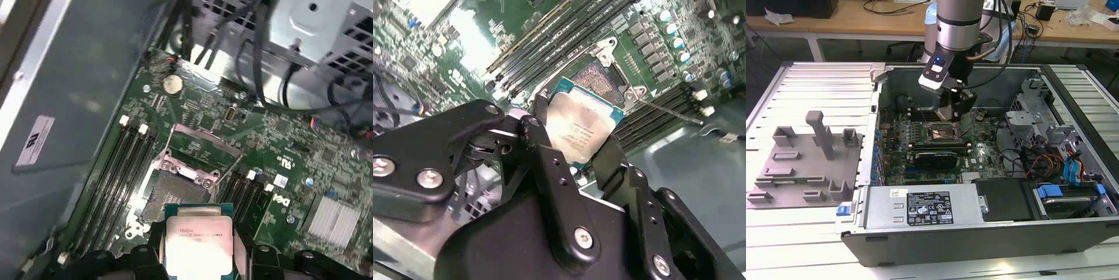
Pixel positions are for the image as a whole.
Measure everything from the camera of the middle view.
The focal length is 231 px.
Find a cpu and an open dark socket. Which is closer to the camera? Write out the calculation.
Cpu: at (579, 129), depth ≈ 14.3 cm
Open dark socket: at (603, 78), depth ≈ 22.0 cm
Comparison: 14.3 < 22.0
Answer: cpu
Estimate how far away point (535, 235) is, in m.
0.06
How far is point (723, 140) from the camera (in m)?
0.21
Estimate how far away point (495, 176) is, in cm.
30.9
